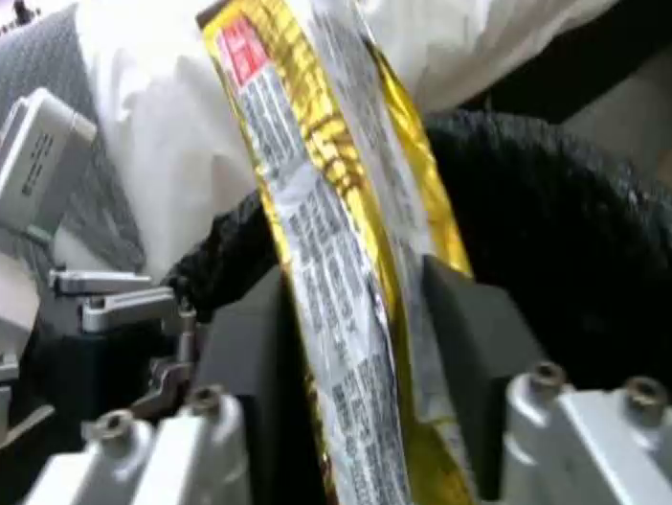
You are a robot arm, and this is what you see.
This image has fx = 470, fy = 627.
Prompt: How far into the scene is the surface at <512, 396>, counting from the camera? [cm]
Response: 8

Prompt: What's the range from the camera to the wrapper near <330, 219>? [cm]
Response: 12

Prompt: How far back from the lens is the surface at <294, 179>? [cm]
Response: 12

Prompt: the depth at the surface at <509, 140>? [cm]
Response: 18

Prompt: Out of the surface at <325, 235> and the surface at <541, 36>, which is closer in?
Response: surface at <325, 235>

